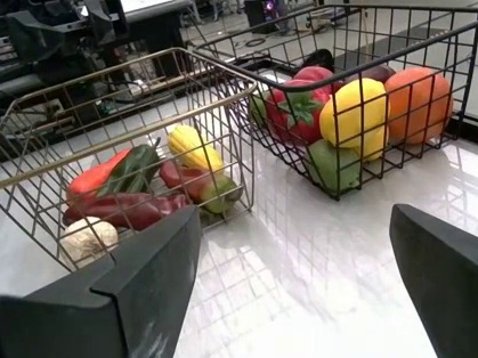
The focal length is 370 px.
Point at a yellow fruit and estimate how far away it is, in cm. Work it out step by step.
Position in the image: (346, 98)
Opposite edges: (326, 139), (384, 87)
Span in pixels = sqrt((384 - 326)**2 + (139 - 87)**2) = 78 px
Physical span ~ 6.9 cm
Distance from the camera = focal length * physical span / span in pixels = 370 * 6.9 / 78 = 32.7 cm
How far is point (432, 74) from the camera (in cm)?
35.0
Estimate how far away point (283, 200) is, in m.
0.370
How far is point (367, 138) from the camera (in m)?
0.342
